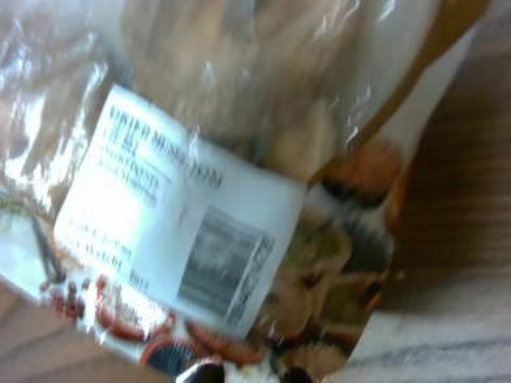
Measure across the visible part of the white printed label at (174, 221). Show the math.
True size ~ 3.3 cm
Edges: (140, 291), (212, 145)
Size in pixels = sqrt((212 - 140)**2 + (291 - 145)**2) = 163 px
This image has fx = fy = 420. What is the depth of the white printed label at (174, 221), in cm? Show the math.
Distance = focal length * true size / size in pixels = 420 * 3.3 / 163 = 8.5 cm
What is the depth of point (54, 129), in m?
0.09
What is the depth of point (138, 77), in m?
0.08
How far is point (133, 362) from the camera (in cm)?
14.7
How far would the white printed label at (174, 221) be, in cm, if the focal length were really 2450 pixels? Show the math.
Distance = focal length * true size / size in pixels = 2450 * 3.3 / 163 = 49.6 cm
